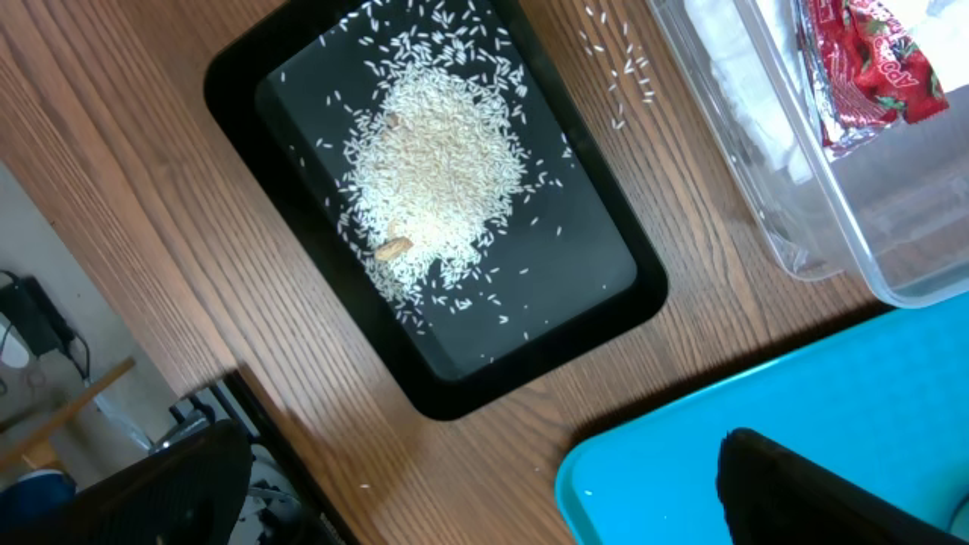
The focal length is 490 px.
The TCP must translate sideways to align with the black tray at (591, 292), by 7.3 centimetres right.
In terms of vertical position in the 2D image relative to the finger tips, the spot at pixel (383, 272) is further up.
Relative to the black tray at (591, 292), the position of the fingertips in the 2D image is lower.
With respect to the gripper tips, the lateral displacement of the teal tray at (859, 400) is 26.9 centimetres right.
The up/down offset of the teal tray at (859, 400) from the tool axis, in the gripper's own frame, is 16.4 centimetres down.
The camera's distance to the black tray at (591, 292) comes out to 34.7 centimetres.
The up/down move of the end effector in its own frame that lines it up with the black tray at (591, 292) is 9.2 centimetres down.
